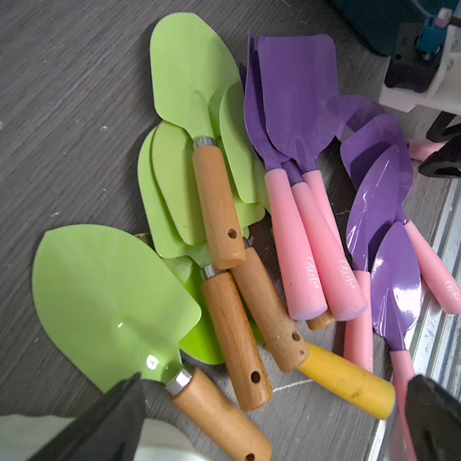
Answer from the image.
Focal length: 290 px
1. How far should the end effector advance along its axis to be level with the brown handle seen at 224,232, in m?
approx. 0.093 m
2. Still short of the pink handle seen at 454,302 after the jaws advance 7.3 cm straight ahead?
yes
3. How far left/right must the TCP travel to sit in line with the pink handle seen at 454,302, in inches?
right by 7.1 in
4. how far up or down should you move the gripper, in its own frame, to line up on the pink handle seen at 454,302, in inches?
down by 3.6 in
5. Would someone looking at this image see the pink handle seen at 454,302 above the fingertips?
yes
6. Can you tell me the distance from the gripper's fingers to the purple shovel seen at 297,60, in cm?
approx. 22.3 cm
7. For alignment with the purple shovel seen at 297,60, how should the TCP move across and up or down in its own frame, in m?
right by 0.023 m / up by 0.101 m
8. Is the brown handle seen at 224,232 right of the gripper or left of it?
left
